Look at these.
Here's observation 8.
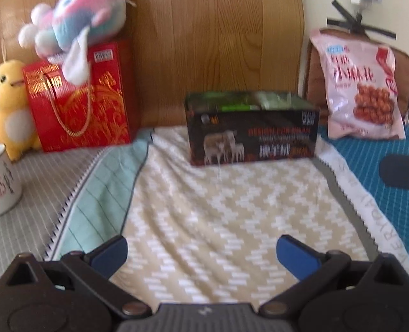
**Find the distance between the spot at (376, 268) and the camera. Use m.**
Roughly 0.066 metres from the viewpoint.

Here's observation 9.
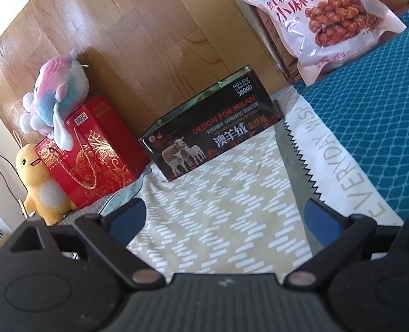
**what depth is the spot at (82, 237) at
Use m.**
It's 0.077 metres away.

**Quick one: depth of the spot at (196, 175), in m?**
The spot at (196, 175) sits about 0.360 metres away.

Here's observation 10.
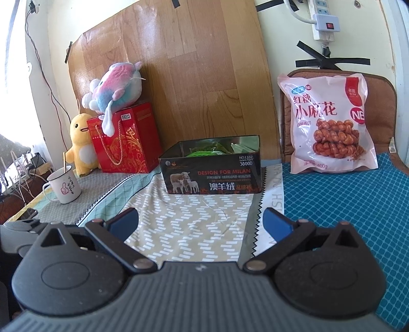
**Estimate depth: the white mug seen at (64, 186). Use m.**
It's 0.410 metres away.

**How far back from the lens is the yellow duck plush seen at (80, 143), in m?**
It's roughly 0.535 metres from the lens.

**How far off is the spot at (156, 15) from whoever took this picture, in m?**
The depth is 0.406 metres.

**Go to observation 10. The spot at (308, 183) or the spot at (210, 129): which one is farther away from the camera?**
The spot at (210, 129) sits farther back.

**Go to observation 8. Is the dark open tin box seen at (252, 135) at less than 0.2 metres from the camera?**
No

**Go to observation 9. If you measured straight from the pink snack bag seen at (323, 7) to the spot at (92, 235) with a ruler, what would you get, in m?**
Best guess: 0.419 metres.

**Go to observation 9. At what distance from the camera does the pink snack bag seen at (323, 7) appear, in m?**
Roughly 0.321 metres from the viewpoint.

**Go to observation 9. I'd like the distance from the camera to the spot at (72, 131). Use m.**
0.491 metres.

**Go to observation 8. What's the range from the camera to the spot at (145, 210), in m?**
The spot at (145, 210) sits about 0.256 metres away.

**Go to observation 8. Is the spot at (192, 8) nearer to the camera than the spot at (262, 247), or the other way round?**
It looks like the spot at (262, 247) is nearer.

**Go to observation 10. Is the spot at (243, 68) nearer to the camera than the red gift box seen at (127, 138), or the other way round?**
The spot at (243, 68), it seems.

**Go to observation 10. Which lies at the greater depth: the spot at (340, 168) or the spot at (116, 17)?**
It would be the spot at (116, 17).

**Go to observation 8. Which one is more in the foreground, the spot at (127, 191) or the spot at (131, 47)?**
The spot at (127, 191) sits closer.

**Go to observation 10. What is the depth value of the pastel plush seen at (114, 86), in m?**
It's about 0.412 metres away.

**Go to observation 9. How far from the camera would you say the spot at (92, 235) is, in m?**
The spot at (92, 235) sits about 0.078 metres away.

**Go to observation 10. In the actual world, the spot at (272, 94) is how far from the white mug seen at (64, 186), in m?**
About 0.582 metres.

